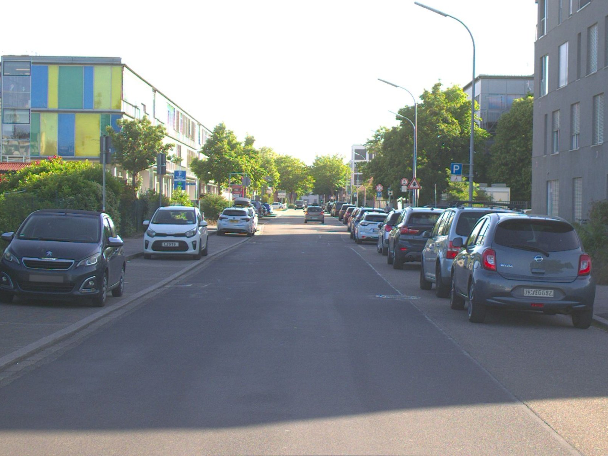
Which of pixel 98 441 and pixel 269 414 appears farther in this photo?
pixel 269 414

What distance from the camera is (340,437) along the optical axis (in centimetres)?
870

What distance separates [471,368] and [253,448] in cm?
482

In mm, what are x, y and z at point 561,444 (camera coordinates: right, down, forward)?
(1707, 1425, 8610)

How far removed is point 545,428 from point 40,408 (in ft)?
12.5

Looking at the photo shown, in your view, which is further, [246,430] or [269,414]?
[269,414]

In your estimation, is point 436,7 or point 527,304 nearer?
point 527,304

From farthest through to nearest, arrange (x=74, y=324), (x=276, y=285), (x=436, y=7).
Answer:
(x=436, y=7) → (x=276, y=285) → (x=74, y=324)

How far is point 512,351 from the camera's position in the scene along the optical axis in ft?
47.0

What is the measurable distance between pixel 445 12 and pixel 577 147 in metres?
25.0

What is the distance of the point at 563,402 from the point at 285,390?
2292mm

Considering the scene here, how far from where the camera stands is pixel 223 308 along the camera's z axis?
64.6 ft

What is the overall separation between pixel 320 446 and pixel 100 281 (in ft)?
38.3

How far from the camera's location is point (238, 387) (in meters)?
11.2

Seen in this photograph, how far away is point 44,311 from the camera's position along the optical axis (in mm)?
18471

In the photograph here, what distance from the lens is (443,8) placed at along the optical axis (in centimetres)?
4819

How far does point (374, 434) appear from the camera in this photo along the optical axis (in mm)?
8788

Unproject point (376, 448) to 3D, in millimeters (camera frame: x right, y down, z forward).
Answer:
(469, 1405, 8363)

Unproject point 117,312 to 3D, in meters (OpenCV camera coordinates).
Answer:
(-2.73, 1.22, 19.14)

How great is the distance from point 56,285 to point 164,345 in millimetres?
5784

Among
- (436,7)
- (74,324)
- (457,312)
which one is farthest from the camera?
(436,7)

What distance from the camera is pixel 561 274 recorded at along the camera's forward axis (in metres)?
17.3

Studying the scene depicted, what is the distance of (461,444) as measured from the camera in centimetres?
850
